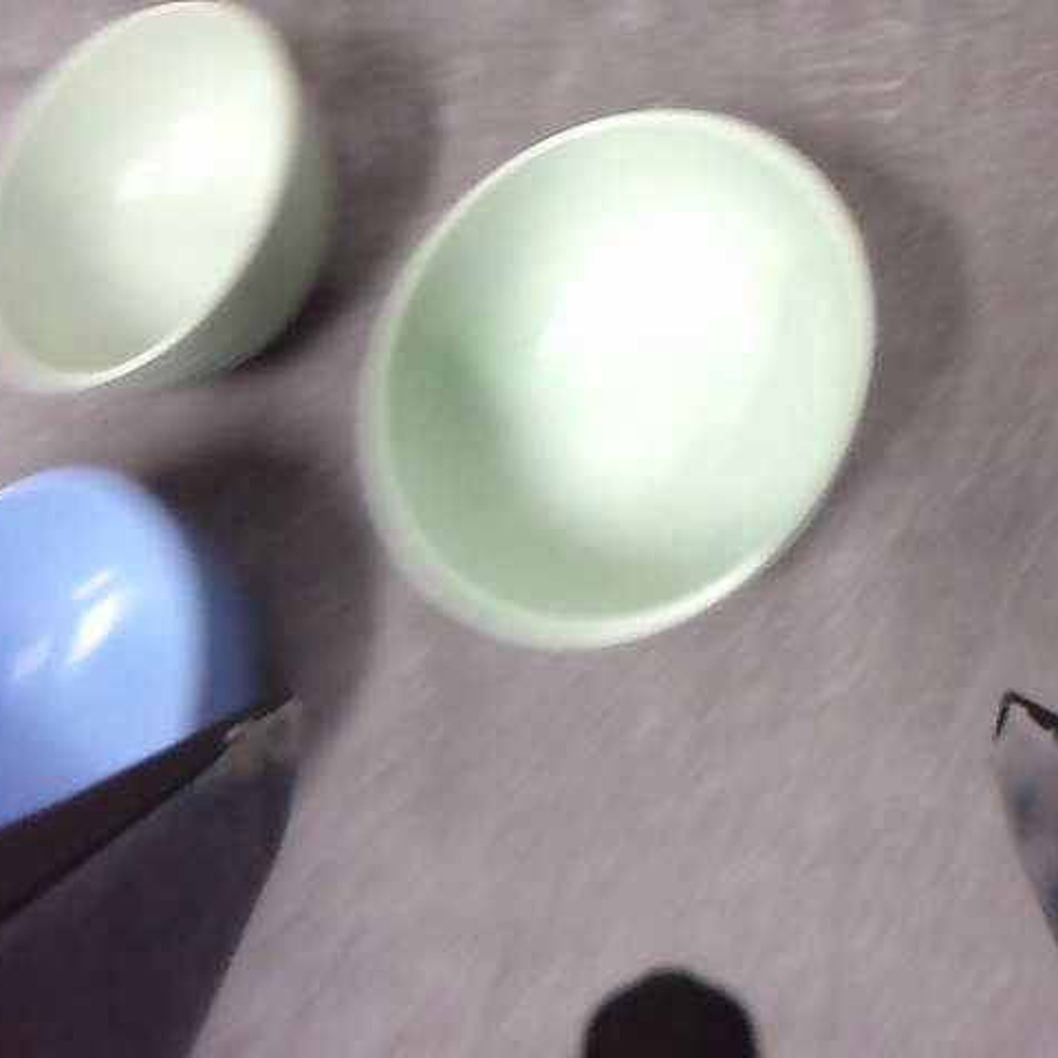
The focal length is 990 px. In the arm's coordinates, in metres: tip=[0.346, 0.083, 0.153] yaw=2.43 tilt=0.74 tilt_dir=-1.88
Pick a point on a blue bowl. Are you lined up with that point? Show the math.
Blue bowl: at (95, 629)
Spot straight below the gripper: (830, 776)
Gap right in the image ≈ -0.256 m
Gap up in the image ≈ 0.052 m
Image right, in the arm's axes = (cos(yaw), sin(yaw)) = (cos(2.43), sin(2.43)) = (-0.757, 0.653)
Image up, in the arm's axes = (-sin(yaw), cos(yaw)) = (-0.653, -0.757)
Move = gap right · image right + gap up · image up = -0.256 · (-0.757, 0.653) + 0.052 · (-0.653, -0.757) = (0.160, -0.207) m
Goal = tip + move = (0.346, 0.083) + (0.160, -0.207) = (0.506, -0.124) m
Length of the move = √(0.160² + (-0.207)²) = 0.262 m
Lined up (within 0.02 m)? 0.262 ≥ 0.02, so no
